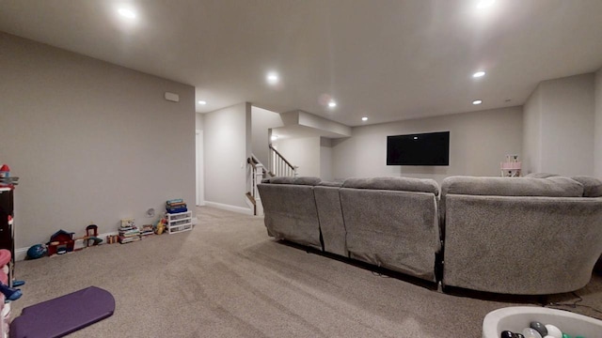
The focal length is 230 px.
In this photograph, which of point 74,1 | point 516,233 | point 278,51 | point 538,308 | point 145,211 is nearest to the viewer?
point 538,308

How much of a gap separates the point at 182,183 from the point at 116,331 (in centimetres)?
267

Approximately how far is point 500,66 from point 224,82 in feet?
13.0

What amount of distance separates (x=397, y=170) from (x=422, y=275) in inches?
205

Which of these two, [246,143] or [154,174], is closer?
[154,174]

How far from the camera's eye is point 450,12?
200 cm

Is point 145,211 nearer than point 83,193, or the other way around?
point 83,193

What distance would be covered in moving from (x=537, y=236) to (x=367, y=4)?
2.12 meters

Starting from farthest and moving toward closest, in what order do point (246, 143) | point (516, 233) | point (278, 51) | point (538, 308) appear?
point (246, 143) → point (278, 51) → point (516, 233) → point (538, 308)

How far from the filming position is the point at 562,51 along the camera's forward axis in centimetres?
262

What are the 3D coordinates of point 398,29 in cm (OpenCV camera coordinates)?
(97, -139, 226)

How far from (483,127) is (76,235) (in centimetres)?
771

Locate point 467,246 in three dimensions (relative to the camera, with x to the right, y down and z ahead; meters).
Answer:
(1.19, 0.55, 1.62)

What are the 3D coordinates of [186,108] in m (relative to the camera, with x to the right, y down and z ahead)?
(-1.92, -1.02, 3.82)

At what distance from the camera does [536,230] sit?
147 centimetres

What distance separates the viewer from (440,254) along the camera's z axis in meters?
1.80

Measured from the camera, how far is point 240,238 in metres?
3.17

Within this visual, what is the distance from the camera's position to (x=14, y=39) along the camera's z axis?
2.42m

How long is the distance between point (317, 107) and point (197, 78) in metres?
2.61

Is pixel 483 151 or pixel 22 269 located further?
pixel 483 151

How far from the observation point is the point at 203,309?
1.58 metres

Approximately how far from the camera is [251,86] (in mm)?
3865

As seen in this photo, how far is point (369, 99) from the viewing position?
4555 mm
